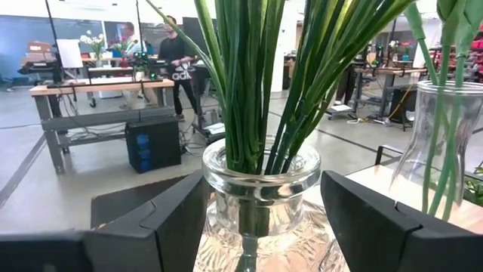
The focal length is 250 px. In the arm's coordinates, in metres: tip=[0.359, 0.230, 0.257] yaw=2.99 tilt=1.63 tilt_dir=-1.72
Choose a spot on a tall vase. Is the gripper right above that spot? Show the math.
Tall vase: at (267, 233)
Where the gripper would land: (266, 180)
Error right in the picture ≈ 0.002 m
Error up in the picture ≈ -0.006 m
Picture right, in the arm's axes = (cos(yaw), sin(yaw)) = (cos(2.99), sin(2.99)) = (-0.989, 0.151)
Picture up, in the arm's axes = (-sin(yaw), cos(yaw)) = (-0.151, -0.989)
Move = error right * picture right + error up * picture up = 0.002 * (-0.989, 0.151) + (-0.006) * (-0.151, -0.989) = (-0.001, 0.006) m
Target = tip + move = (0.359, 0.230) + (-0.001, 0.006) = (0.358, 0.236) m
Distance to move = sqrt((-0.001)^2 + 0.006^2) = 0.006 m
Lined up (within 0.02 m)? 0.006 < 0.02, so yes
